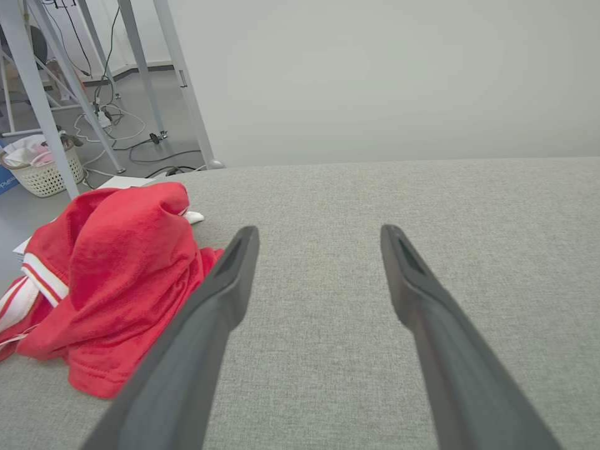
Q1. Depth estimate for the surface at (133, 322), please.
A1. 23.1cm, roughly.

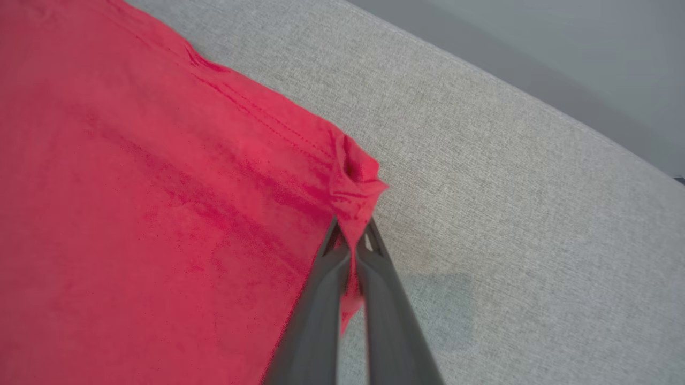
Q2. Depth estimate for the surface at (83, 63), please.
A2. 13.7cm, roughly.

